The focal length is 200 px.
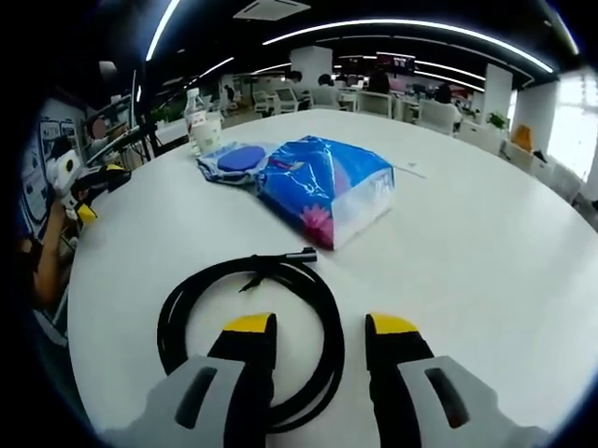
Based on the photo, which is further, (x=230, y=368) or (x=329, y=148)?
(x=329, y=148)

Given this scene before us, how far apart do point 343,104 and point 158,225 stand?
308.0 cm

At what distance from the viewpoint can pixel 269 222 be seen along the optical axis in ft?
0.679

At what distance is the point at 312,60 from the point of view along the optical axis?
3.484 m

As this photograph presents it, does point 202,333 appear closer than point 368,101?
Yes

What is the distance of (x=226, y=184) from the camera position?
28.1 centimetres

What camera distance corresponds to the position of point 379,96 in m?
1.807

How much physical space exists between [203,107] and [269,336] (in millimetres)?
521

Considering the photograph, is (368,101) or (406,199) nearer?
(406,199)

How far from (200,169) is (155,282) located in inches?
10.90

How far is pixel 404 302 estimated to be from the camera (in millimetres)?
131

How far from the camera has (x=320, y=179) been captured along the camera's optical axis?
0.170m

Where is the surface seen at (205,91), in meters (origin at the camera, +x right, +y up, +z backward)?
(-2.998, 3.630, -3.748)

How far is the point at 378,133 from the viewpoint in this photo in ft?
1.734

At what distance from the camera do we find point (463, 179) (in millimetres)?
306

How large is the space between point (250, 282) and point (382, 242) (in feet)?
0.405

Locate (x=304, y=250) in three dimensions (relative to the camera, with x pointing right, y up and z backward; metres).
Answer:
(-0.010, -0.020, -0.162)

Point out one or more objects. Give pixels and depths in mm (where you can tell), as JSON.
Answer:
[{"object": "black cable", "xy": [333, 338]}, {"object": "blue pack", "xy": [322, 185], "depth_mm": 166}]
